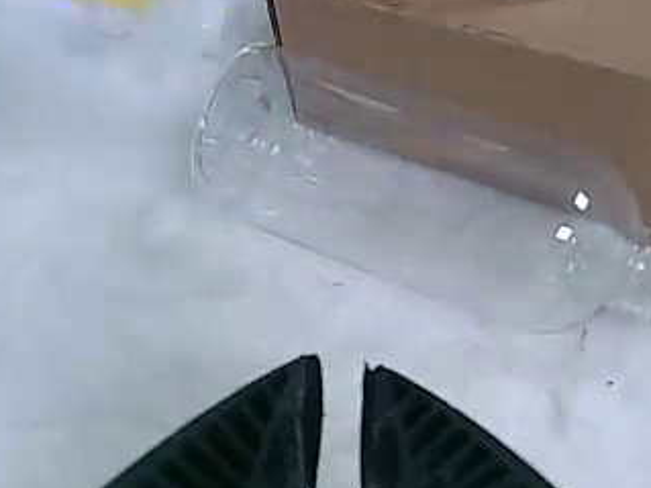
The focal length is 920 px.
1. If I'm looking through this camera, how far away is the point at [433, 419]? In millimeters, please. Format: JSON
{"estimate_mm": 122}
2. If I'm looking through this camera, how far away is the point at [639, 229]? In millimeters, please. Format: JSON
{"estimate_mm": 211}
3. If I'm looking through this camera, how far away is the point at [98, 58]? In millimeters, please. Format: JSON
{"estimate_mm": 275}
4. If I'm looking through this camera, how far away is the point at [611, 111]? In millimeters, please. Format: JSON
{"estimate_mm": 190}
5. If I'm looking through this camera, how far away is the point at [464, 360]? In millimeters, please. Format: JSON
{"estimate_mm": 203}
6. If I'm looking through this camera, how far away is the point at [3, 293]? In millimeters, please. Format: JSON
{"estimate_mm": 228}
